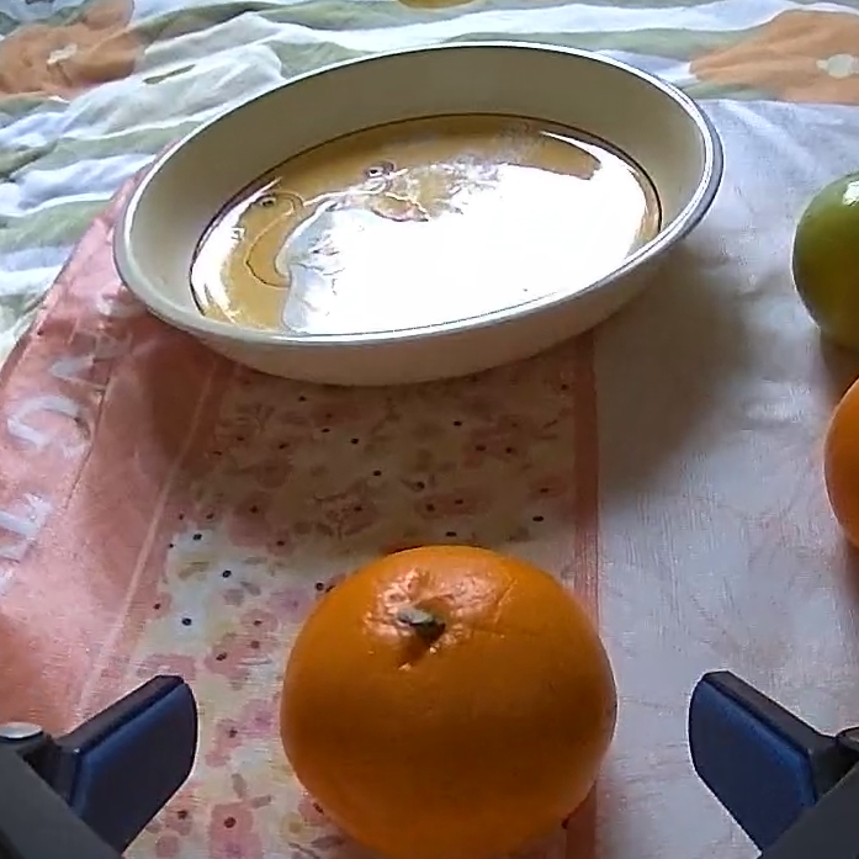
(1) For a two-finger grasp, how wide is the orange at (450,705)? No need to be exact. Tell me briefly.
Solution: The orange at (450,705): about 6 centimeters.
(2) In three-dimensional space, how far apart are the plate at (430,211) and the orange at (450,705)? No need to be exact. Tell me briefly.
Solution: Roughly 22 centimeters.
